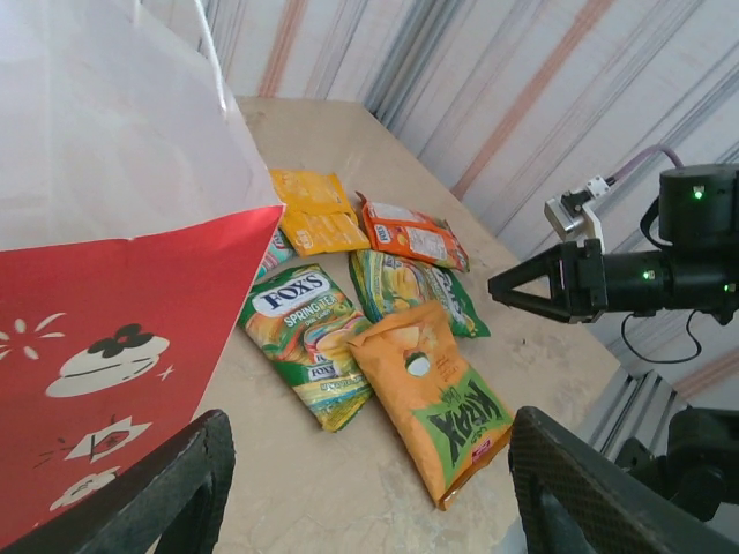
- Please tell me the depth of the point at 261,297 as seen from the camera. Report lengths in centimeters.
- roughly 44cm
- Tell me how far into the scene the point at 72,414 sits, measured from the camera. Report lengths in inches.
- roughly 7in
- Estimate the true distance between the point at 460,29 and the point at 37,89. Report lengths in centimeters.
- roughly 77cm
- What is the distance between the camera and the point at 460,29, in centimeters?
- roughly 84cm
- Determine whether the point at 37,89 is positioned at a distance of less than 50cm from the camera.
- yep
